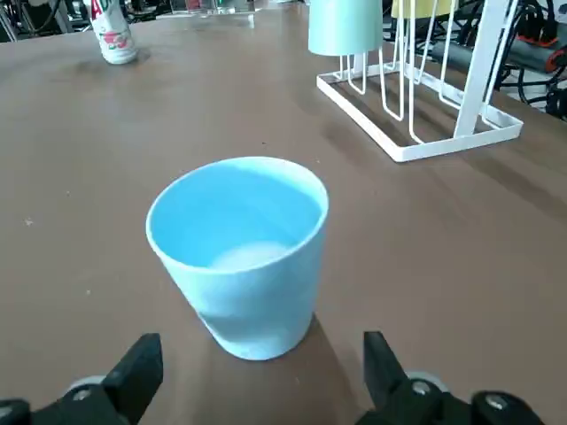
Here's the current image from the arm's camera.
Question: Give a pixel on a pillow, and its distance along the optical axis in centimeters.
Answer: The camera can't see the pillow from here.

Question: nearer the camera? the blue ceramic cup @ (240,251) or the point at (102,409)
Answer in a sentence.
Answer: The point at (102,409) is in front.

